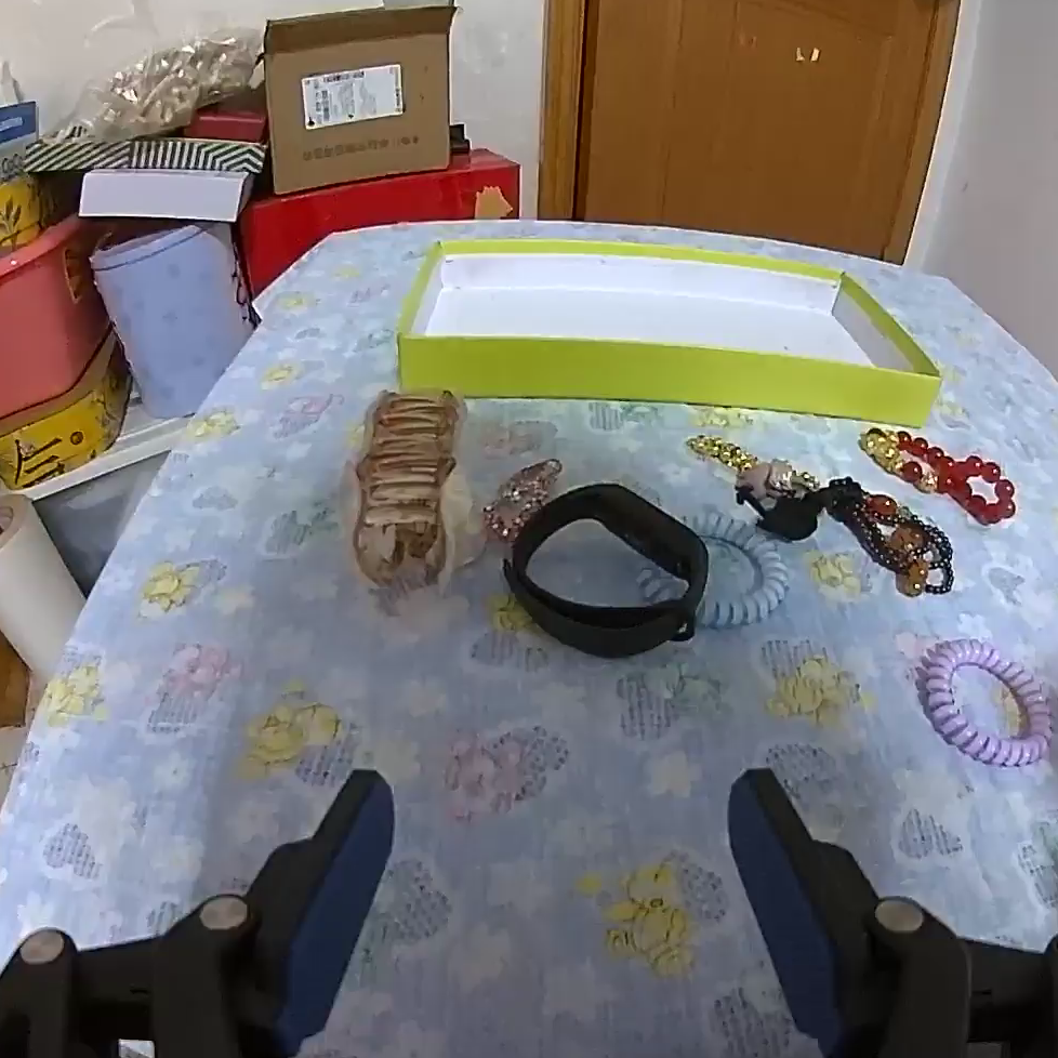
need width of the black wristband
[mm] Just the number.

67

Quick check: how far is the black wristband @ column 599, row 630 from the paper roll @ column 16, row 571, in mm? Just the number.

798

In this picture, how far from the camera is the paper roll @ column 16, row 571, in mm? Just the number.

616

Distance of the lime green box from the lens, in mm? Just the number.

367

